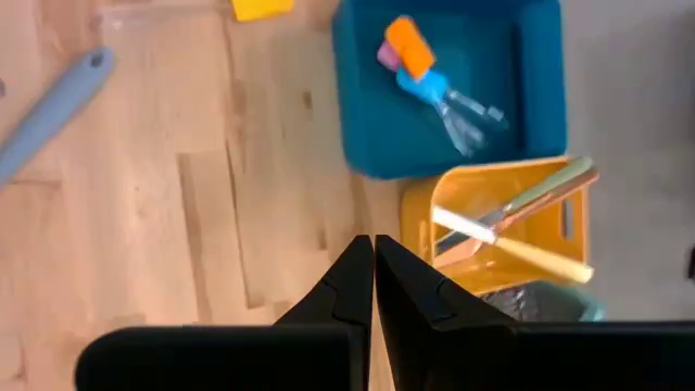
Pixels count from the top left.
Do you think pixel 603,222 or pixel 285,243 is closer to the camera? Pixel 285,243.
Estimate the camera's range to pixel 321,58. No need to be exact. 36 cm.
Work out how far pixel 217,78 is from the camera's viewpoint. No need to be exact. 33 cm.
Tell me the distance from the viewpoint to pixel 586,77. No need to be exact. 176 cm.
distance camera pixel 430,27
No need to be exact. 40 cm.
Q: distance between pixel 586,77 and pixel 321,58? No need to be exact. 192 cm.
